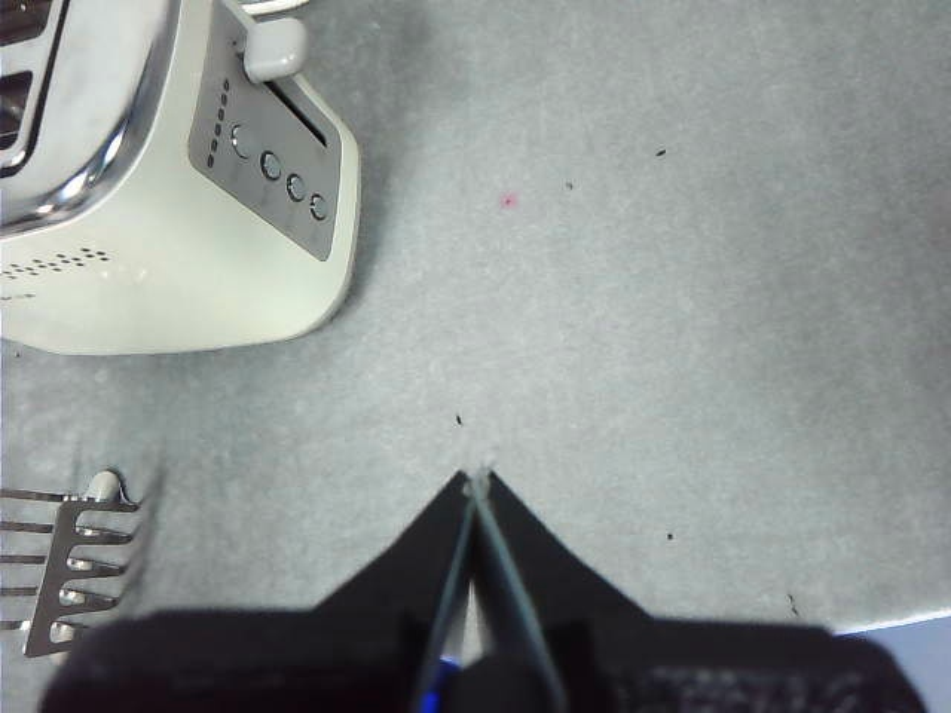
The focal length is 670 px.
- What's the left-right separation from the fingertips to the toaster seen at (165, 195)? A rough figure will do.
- 13 centimetres left
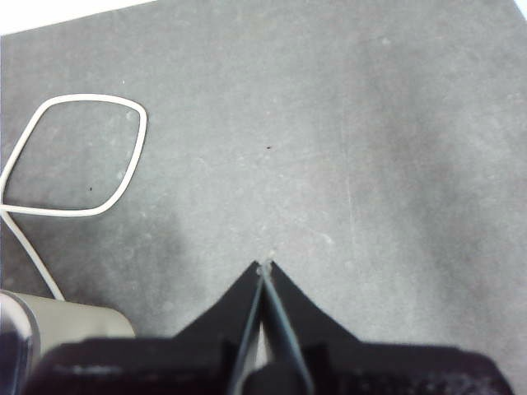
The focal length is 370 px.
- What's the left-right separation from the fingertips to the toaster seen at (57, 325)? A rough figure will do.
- 15 centimetres left
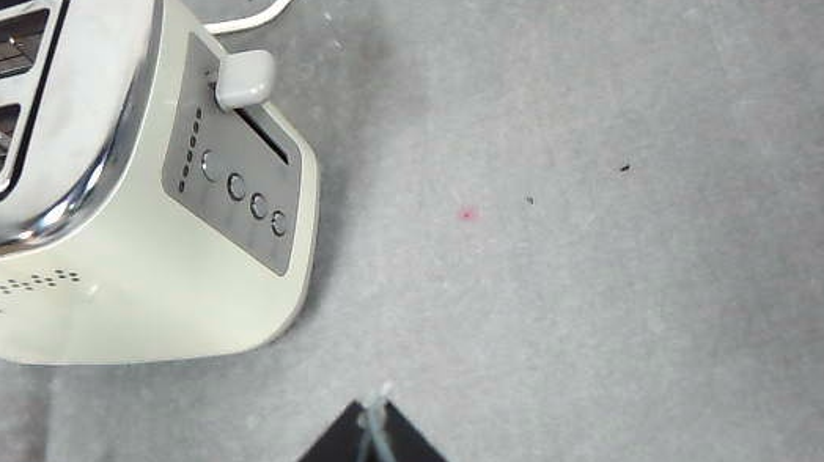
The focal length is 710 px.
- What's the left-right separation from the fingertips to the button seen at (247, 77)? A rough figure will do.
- 6 centimetres left
